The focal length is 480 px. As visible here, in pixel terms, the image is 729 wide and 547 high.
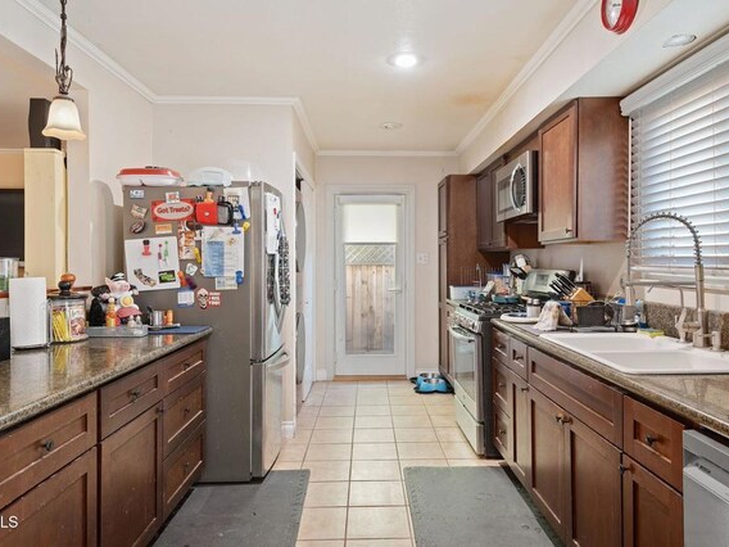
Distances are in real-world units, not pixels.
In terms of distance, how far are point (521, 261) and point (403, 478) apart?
202 cm

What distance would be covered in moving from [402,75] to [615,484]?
253 centimetres

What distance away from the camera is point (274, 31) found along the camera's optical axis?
8.14 ft

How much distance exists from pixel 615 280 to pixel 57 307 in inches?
114

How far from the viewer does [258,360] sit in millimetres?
2721

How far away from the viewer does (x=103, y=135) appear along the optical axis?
282cm

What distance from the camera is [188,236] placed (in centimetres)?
266

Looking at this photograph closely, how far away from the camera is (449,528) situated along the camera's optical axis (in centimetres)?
226

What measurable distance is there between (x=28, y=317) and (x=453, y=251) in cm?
346

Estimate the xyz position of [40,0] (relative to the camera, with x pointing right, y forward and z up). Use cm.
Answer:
(-146, 218, 123)

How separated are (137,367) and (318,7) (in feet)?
5.85

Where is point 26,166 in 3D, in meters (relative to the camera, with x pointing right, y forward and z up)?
(-1.78, 2.56, 0.57)

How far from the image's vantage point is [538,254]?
12.9 feet

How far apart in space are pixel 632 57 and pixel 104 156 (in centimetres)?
278

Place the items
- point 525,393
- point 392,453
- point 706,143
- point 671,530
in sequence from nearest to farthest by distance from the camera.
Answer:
point 671,530, point 706,143, point 525,393, point 392,453

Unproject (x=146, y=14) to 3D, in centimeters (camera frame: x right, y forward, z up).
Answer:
(-104, 232, 124)

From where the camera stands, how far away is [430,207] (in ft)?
17.2

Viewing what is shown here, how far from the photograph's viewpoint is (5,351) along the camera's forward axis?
1.88 metres

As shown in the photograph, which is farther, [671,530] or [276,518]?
[276,518]

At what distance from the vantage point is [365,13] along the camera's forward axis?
2293mm

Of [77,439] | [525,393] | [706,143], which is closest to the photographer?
[77,439]

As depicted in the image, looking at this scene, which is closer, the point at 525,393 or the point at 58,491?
the point at 58,491

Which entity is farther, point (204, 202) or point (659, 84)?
point (204, 202)
